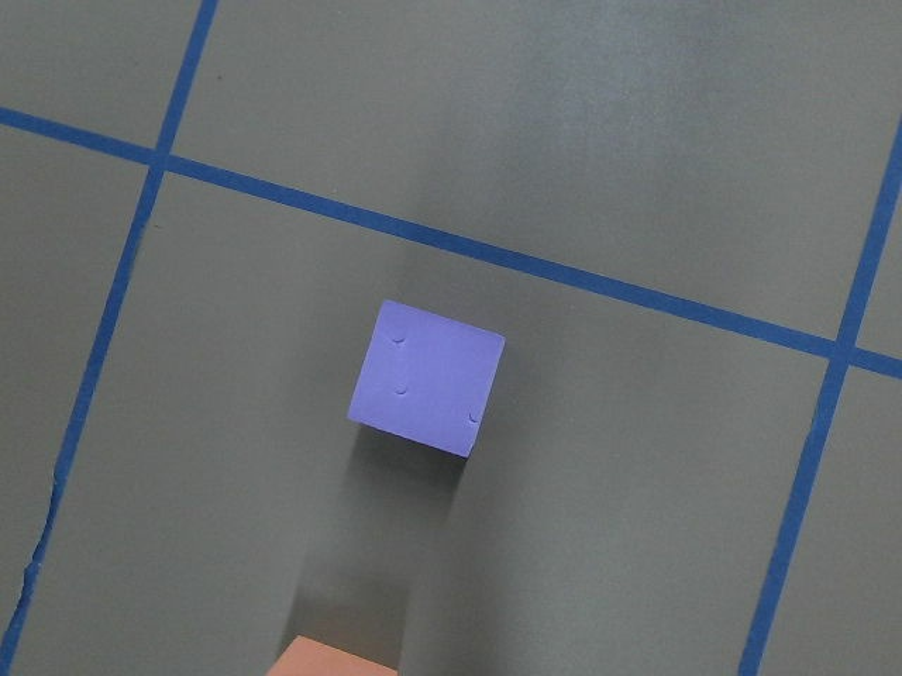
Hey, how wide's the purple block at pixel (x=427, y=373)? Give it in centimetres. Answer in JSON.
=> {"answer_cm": 6.1}
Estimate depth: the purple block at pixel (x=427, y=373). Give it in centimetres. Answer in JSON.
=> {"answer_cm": 31.1}
